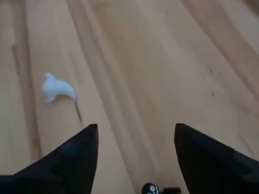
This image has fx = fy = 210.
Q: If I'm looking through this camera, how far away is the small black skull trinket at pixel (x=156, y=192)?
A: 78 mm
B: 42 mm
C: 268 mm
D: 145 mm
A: D: 145 mm
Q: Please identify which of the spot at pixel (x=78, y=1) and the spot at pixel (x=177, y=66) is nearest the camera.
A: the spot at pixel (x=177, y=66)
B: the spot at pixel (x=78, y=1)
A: A: the spot at pixel (x=177, y=66)
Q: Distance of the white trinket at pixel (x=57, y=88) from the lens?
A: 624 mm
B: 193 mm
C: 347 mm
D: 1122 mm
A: B: 193 mm
